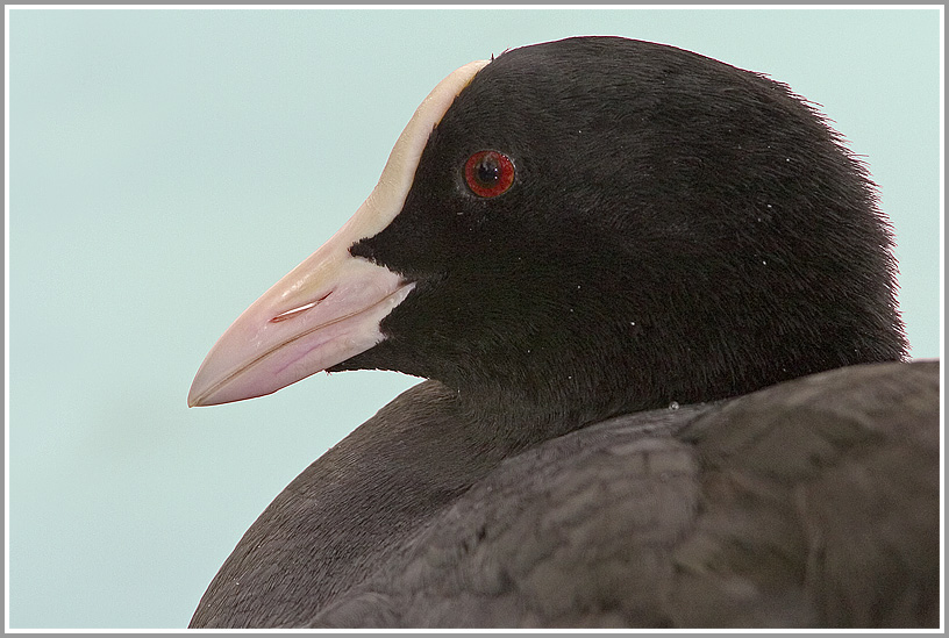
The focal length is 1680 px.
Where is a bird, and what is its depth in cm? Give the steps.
Position in the image: (601, 367)
Endpoints: (188, 402), (898, 321)
Apparent size = sqrt((898 - 188)^2 + (402 - 321)^2) = 715 px
Physical size: about 7.5 cm
Depth = focal length * physical size / apparent size = 1680 * 7.5 / 715 = 17.6 cm
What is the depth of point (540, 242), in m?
0.179
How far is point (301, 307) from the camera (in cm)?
18.8
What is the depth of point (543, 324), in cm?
18.2
